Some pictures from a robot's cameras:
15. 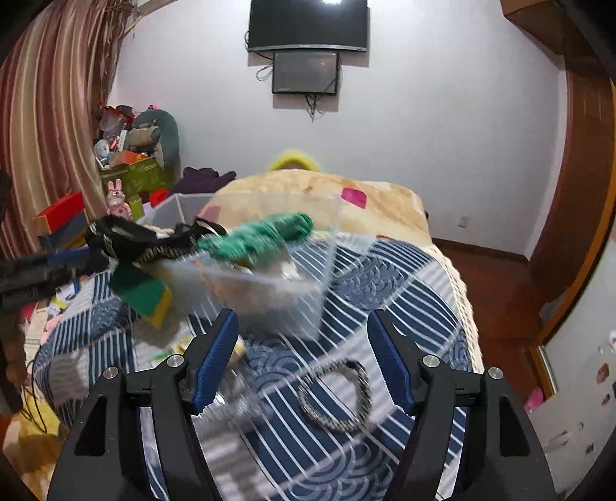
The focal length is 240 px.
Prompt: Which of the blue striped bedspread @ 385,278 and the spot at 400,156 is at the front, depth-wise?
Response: the blue striped bedspread @ 385,278

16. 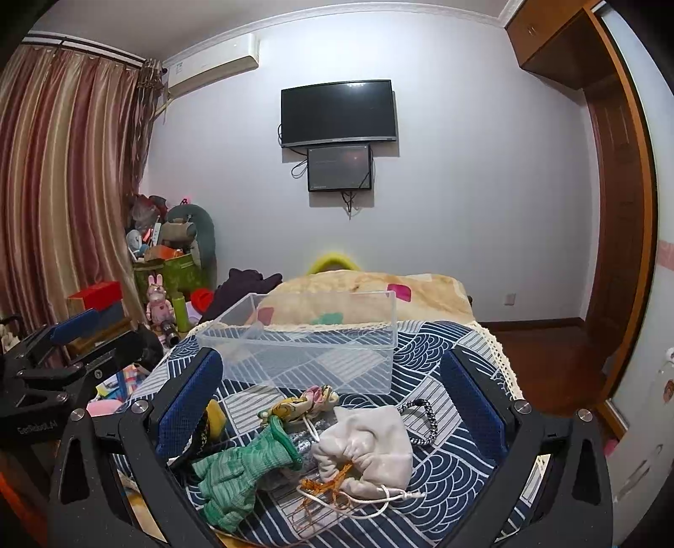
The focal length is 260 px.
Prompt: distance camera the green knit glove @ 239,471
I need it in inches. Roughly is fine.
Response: roughly 6 inches

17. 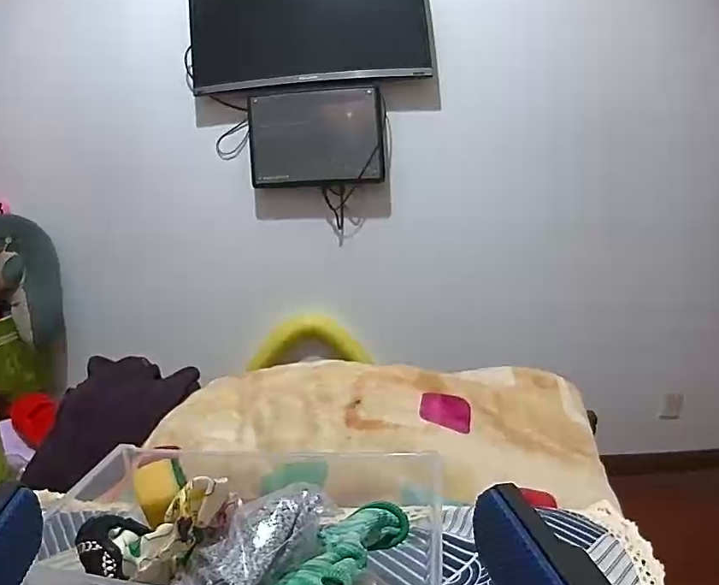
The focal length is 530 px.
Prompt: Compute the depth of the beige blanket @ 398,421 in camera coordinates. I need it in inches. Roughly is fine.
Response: roughly 31 inches

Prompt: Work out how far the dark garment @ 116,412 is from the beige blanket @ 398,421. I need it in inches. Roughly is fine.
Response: roughly 19 inches

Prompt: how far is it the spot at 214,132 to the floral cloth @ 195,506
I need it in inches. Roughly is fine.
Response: roughly 60 inches

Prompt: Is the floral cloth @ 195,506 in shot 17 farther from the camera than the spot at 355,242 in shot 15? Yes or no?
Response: no

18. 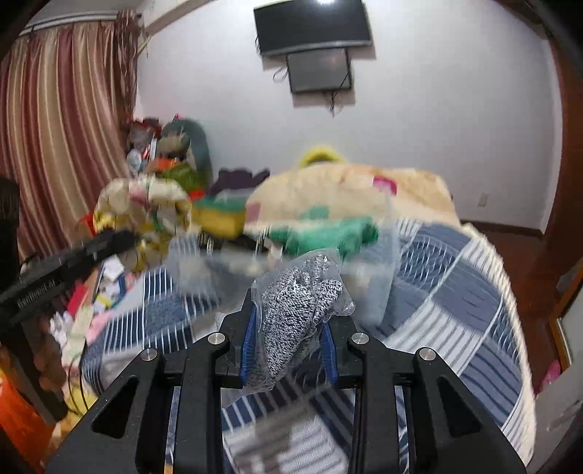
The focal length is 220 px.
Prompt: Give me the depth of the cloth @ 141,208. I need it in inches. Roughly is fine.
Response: roughly 6 inches

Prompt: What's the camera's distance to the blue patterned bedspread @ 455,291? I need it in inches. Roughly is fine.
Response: roughly 7 inches

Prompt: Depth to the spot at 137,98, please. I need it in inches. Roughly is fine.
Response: roughly 60 inches

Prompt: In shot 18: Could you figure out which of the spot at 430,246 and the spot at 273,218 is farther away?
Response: the spot at 273,218

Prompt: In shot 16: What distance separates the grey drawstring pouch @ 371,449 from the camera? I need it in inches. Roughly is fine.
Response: roughly 7 inches

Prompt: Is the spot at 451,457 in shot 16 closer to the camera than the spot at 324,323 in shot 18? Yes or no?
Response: no

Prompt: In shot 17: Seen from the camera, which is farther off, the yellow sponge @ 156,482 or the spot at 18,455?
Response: the spot at 18,455

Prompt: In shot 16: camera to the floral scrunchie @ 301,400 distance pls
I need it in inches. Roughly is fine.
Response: roughly 8 inches

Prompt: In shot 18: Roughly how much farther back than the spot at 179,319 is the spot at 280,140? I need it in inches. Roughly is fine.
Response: roughly 50 inches

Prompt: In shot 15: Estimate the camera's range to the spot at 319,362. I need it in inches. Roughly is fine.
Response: roughly 7 inches

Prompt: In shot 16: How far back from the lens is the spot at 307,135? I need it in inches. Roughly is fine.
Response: roughly 58 inches

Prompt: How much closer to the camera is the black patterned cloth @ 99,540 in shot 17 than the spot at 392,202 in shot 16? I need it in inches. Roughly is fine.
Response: 51 inches

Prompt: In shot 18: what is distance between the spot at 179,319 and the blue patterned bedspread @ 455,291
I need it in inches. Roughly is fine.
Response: roughly 12 inches

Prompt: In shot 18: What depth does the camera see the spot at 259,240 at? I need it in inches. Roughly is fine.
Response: roughly 8 inches

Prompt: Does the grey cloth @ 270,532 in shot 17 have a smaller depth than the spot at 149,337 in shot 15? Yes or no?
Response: no

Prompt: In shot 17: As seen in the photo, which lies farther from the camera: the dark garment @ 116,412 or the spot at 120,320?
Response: the spot at 120,320

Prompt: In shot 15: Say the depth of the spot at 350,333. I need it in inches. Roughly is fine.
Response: roughly 8 inches

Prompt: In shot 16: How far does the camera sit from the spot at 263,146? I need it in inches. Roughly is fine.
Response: roughly 63 inches

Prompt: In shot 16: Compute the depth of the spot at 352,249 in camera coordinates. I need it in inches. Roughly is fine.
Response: roughly 66 inches

